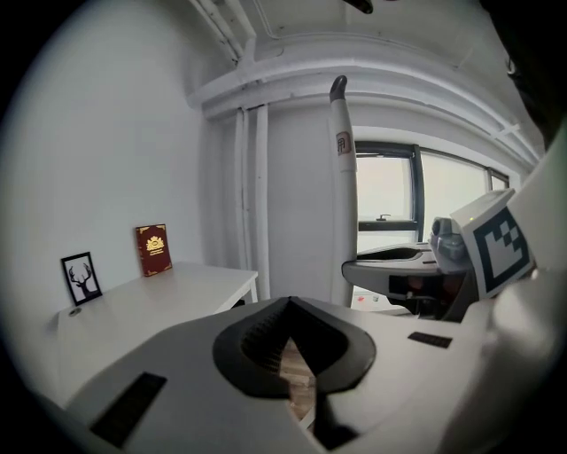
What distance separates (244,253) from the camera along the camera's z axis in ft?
3.412

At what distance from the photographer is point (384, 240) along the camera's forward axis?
50.35 inches

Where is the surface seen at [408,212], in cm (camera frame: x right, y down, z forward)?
(138.3, -18.6, 119.6)

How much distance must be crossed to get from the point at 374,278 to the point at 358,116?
141.6 cm

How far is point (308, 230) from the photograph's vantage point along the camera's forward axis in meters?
1.127

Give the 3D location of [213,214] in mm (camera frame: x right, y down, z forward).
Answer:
(-656, -133, 1122)

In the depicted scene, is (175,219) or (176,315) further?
(175,219)

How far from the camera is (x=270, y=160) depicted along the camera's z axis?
1.113 m

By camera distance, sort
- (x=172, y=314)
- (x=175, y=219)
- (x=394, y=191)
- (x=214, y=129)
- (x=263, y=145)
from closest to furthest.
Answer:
(x=172, y=314), (x=175, y=219), (x=263, y=145), (x=214, y=129), (x=394, y=191)

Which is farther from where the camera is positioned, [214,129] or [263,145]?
[214,129]

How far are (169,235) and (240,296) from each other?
63.1 cm

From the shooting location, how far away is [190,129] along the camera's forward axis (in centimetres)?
77.4

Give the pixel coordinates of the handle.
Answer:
(341,177)

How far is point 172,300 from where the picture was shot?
37.5cm

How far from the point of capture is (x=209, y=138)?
3.248 ft

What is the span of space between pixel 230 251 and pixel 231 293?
0.929m

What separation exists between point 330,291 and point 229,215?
3.956 feet

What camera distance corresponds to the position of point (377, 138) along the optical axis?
1069 mm
